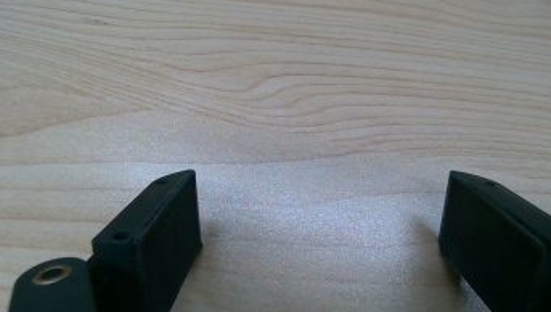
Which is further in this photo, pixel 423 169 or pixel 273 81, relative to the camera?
pixel 273 81

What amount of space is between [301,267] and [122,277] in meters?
0.050

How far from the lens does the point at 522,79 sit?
0.132 metres

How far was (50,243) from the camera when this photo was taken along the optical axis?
105mm

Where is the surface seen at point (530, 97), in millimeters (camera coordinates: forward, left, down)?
(127, -96, -22)

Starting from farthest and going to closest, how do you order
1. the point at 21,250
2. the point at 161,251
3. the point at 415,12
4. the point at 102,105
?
1. the point at 415,12
2. the point at 102,105
3. the point at 21,250
4. the point at 161,251

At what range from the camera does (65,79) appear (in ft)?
0.458

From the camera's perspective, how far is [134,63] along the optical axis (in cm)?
14.3

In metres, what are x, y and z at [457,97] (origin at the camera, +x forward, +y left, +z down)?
(0.128, -0.068, -0.022)

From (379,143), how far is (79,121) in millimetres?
107

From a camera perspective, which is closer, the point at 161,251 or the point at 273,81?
the point at 161,251

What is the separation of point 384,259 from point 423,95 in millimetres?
66

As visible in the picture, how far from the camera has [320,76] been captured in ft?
0.446

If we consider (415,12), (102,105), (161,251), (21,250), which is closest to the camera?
(161,251)

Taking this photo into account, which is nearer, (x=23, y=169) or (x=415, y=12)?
(x=23, y=169)

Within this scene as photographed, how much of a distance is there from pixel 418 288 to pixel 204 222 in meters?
0.064

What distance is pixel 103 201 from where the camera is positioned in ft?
0.364

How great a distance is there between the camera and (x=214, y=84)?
0.135 metres

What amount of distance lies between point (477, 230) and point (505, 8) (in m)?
0.129

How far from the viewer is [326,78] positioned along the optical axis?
0.443ft

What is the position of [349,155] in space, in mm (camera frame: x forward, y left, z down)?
(117, -25, 0)

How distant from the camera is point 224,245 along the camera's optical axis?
10.2 cm

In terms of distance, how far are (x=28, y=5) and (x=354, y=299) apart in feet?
0.612
